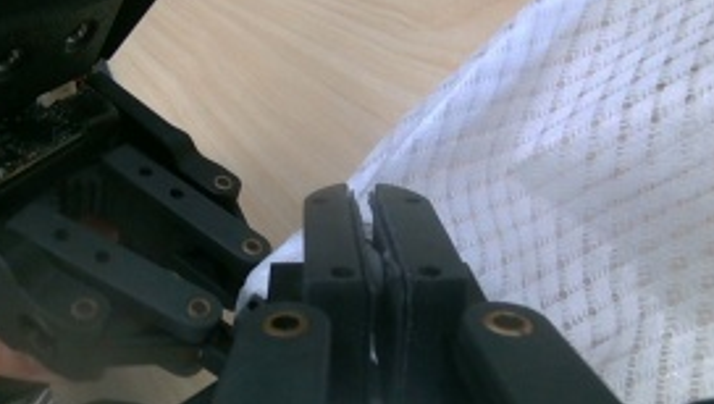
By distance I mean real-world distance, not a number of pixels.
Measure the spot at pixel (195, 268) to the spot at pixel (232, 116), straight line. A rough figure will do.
148 mm.
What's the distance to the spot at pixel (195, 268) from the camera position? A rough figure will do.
147 mm.
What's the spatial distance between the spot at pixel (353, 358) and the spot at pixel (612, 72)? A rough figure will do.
126 mm.
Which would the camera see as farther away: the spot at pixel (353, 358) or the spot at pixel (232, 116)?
The spot at pixel (232, 116).
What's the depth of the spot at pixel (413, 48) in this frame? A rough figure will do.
231 mm.
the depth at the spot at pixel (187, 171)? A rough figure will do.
154 mm.
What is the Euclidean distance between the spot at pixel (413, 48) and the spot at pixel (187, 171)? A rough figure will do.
116 mm.
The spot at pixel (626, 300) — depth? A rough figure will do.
148 mm.
